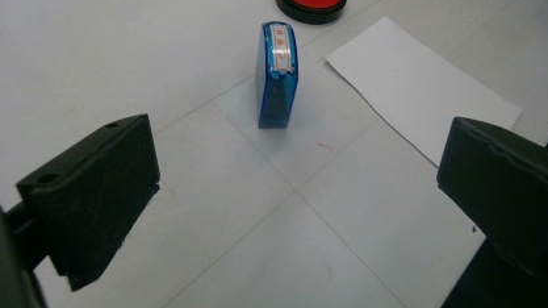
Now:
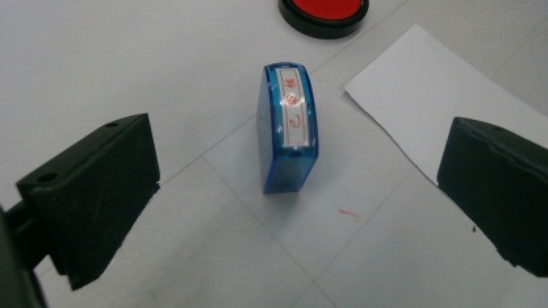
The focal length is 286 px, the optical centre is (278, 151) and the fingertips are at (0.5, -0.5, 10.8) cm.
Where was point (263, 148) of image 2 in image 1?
[259, 89]
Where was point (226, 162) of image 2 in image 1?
[231, 106]
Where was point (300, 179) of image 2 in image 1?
[286, 111]
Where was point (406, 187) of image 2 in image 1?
[372, 130]
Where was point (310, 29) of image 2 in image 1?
[299, 15]
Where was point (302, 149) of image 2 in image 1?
[286, 73]
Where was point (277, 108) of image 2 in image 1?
[270, 54]
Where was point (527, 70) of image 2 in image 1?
[475, 54]
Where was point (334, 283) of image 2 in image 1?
[312, 192]
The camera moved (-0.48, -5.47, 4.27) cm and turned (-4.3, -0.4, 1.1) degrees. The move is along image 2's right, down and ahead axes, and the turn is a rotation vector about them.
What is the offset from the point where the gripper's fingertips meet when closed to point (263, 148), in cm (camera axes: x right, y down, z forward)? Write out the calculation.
Same point in image 1: (259, 89)
Lens distortion: small
With the camera's turn undone = (259, 89) rotated by (4.3, 0.4, -1.1) degrees = (259, 67)
Disparity in y = 67 - 148 = -81 px
Pixels from centre = 67 - 151 = -84 px
Depth = (focal length · move down - pixels from centre · move ahead) / disparity = (286 · (-5.47) - (-84) · 4.27) / (-81) = (-1564.42 - (-358.68)) / (-81) = -1205.74 / (-81) = 14.9 cm
Right of the camera = (x - centre x) · depth / focal length = (263 - 278) · 14.9 / 286 = -0.8 cm
Down from the camera = (y - centre y) · depth / focal length = (148 - 151) · 14.9 / 286 = -0.2 cm
From the fingertips = (right, down, depth) - fingertips = (-0.8, -0.2, 14.9) - (0.5, -0.5, 10.8) = (-1.3, 0.3, 4.1) cm
Between the fingers? no
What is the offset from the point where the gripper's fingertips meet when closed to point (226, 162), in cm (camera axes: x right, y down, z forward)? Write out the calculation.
Same point in image 1: (231, 106)
Lens distortion: small
With the camera's turn undone = (231, 106) rotated by (4.3, 0.4, -1.1) degrees = (231, 85)
Disparity in y = 85 - 162 = -77 px
Pixels from centre = 85 - 151 = -66 px
Depth = (focal length · move down - pixels from centre · move ahead) / disparity = (286 · (-5.47) - (-66) · 4.27) / (-77) = (-1564.42 - (-281.82)) / (-77) = -1282.6 / (-77) = 16.7 cm
Right of the camera = (x - centre x) · depth / focal length = (226 - 278) · 16.7 / 286 = -3.0 cm
Down from the camera = (y - centre y) · depth / focal length = (162 - 151) · 16.7 / 286 = 0.6 cm
From the fingertips = (right, down, depth) - fingertips = (-3.0, 0.6, 16.7) - (0.5, -0.5, 10.8) = (-3.5, 1.1, 5.9) cm
Between the fingers? no
